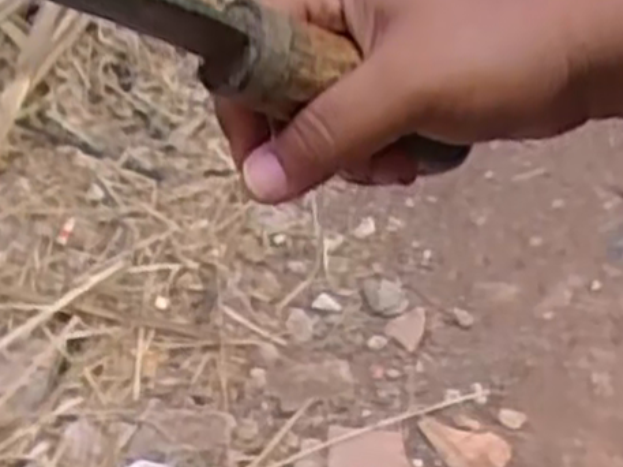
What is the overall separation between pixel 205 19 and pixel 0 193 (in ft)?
2.74

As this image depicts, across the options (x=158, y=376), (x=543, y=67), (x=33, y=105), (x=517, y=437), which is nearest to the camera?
(x=543, y=67)

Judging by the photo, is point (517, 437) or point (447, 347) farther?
point (447, 347)

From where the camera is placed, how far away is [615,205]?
1017mm

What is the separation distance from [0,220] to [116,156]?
0.517 ft

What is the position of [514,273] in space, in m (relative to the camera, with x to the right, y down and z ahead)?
(0.194, 0.038, 0.984)

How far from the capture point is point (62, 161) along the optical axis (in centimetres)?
115.7

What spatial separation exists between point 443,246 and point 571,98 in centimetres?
67.5

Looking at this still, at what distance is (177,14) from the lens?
0.987ft

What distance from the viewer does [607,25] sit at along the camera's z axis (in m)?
0.33

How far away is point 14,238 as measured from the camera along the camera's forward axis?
105.1cm

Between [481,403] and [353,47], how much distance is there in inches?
23.35

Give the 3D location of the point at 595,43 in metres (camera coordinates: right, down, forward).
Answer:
(0.091, -0.061, 0.330)

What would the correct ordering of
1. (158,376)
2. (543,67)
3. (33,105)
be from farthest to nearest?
(33,105)
(158,376)
(543,67)

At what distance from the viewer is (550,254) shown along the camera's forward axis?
1.00 m

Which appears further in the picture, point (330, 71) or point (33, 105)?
point (33, 105)

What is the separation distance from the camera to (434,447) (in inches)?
33.23

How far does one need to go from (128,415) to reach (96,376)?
56 millimetres

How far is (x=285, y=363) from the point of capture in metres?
0.92

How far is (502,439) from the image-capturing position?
0.85 m

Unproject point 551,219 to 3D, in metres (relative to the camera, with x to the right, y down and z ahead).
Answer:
(0.236, -0.014, 1.013)

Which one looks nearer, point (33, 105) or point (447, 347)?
point (447, 347)

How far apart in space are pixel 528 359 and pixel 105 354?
378mm
